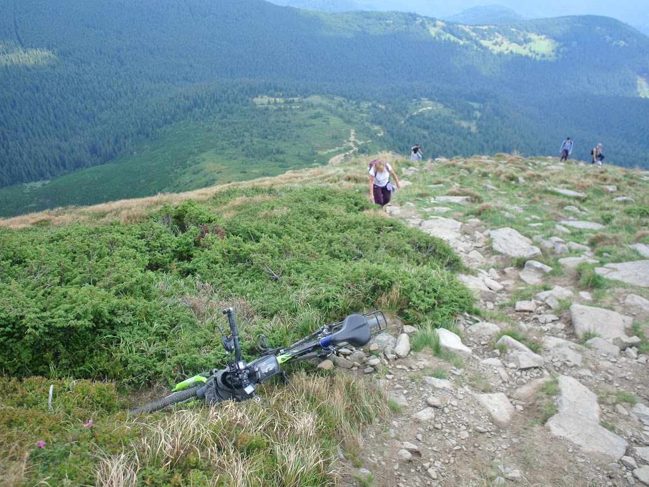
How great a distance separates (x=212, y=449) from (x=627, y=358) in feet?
16.3

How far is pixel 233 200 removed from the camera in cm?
1335

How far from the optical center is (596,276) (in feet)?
22.8

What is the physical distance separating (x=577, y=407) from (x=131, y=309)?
5.44 meters

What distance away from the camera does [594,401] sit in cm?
425

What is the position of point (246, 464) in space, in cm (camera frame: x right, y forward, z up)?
(-61, 318, -173)

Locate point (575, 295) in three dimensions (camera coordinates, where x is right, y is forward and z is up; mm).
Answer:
(4206, 6597, -863)

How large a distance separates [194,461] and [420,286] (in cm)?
409

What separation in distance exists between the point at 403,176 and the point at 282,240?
10141 millimetres

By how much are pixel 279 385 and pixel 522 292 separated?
4691 millimetres

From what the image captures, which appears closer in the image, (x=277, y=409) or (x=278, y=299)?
(x=277, y=409)

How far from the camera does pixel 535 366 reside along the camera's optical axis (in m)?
4.87

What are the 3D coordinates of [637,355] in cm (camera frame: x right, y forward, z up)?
(395, 493, -141)

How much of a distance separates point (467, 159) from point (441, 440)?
63.5ft

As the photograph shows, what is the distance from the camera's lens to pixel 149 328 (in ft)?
17.4

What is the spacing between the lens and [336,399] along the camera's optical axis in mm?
4127

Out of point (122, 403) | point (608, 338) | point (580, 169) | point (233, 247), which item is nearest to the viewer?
point (122, 403)

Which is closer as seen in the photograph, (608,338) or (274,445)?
(274,445)

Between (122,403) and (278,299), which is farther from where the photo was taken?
(278,299)

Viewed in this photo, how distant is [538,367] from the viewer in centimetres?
487

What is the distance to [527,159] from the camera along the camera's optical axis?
71.7 feet

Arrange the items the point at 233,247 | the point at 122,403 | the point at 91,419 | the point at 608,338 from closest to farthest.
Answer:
the point at 91,419 → the point at 122,403 → the point at 608,338 → the point at 233,247

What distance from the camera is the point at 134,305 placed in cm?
546
